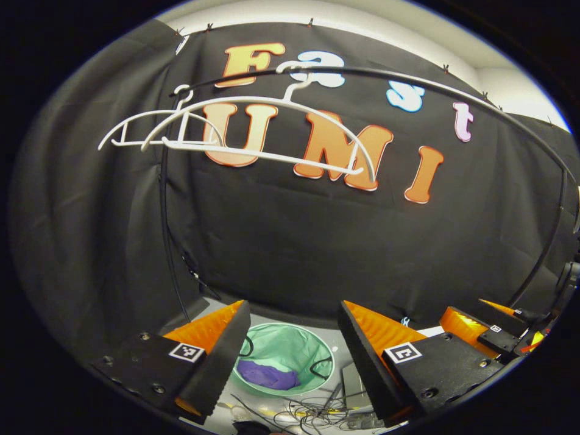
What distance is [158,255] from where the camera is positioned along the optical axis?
31.03 inches

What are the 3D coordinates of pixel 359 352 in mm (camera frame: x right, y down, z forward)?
(38, 87, 79)

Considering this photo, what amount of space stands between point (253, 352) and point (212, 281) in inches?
22.62

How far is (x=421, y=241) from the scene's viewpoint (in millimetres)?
755

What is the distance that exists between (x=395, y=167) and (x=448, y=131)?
314 millimetres

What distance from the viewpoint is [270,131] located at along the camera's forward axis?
0.644 metres

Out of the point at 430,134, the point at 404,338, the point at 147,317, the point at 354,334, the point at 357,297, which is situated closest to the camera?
the point at 404,338

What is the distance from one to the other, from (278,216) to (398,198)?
506mm

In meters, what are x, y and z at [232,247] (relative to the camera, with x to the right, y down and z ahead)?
(-0.286, 0.168, 0.923)

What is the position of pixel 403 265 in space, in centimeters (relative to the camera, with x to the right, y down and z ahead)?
(57.0, 27.6, 83.2)

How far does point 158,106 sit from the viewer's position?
0.582 metres

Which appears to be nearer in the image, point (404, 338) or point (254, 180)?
point (404, 338)

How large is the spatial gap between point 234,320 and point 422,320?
1.549 m

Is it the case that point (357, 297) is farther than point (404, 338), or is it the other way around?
point (357, 297)

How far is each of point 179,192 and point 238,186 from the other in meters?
0.345

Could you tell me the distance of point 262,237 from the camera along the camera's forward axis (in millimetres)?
860

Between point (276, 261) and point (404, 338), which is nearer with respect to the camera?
point (404, 338)

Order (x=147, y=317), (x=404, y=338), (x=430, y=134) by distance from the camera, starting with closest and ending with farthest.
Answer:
(x=404, y=338) → (x=430, y=134) → (x=147, y=317)

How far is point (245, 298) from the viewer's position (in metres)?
1.053

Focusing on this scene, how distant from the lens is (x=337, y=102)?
0.575 m

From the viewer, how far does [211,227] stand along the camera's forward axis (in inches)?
35.71

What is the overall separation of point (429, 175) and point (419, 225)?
26.0cm

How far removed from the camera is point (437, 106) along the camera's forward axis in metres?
0.476
